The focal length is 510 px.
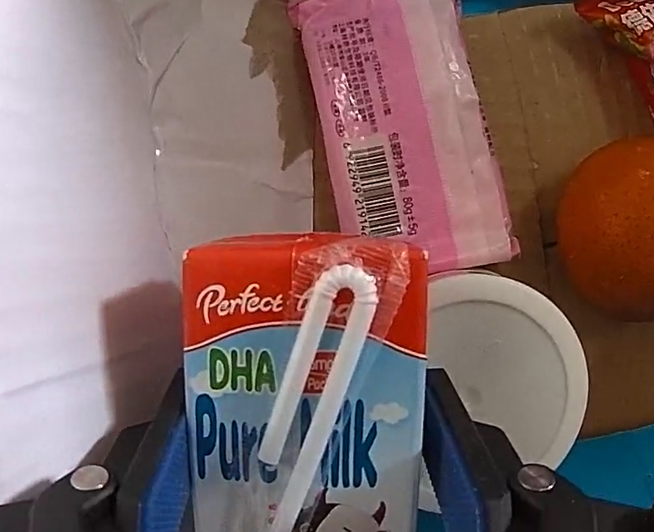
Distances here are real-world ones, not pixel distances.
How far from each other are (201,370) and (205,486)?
2.5 centimetres

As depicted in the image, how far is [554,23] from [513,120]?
49 millimetres

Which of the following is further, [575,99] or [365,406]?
[575,99]

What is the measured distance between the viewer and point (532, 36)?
189 millimetres

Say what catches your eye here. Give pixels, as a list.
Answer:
- milk carton (302, 429)
- white jar (510, 371)

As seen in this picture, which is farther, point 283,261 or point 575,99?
point 575,99

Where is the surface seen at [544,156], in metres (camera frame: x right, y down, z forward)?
(0.089, -0.043, 0.191)

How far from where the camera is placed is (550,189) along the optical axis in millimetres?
190

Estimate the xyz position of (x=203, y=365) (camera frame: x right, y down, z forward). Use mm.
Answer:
(-23, 19, 94)

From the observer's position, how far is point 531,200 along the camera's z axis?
0.192 meters

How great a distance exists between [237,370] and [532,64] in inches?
6.90

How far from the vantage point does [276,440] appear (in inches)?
3.59

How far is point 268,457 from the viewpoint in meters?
0.091

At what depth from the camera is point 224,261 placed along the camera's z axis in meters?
0.094

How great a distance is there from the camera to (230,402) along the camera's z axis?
93 mm

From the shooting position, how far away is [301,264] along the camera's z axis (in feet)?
0.305

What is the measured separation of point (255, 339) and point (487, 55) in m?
0.165
